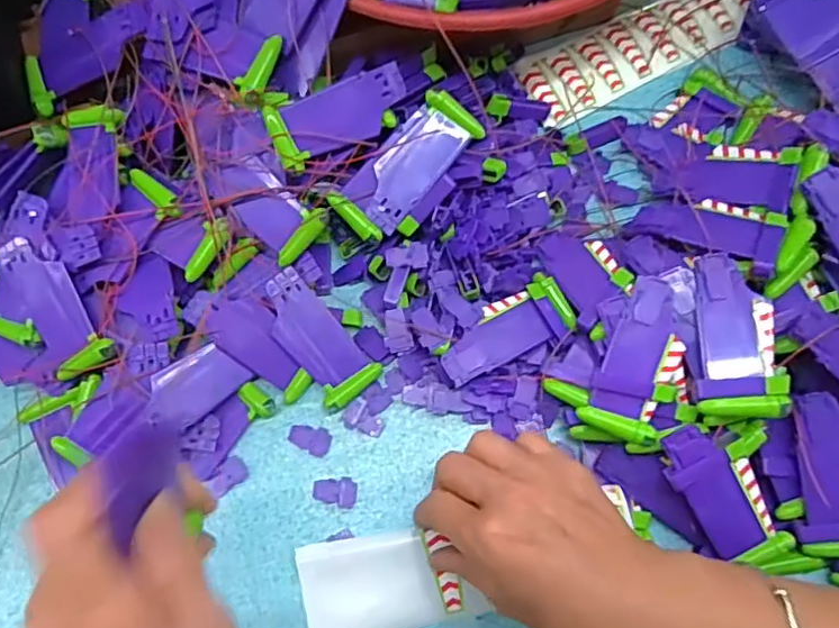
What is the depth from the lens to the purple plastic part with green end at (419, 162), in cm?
40.0
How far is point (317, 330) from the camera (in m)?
0.40
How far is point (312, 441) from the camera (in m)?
0.40
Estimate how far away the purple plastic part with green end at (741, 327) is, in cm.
35.1
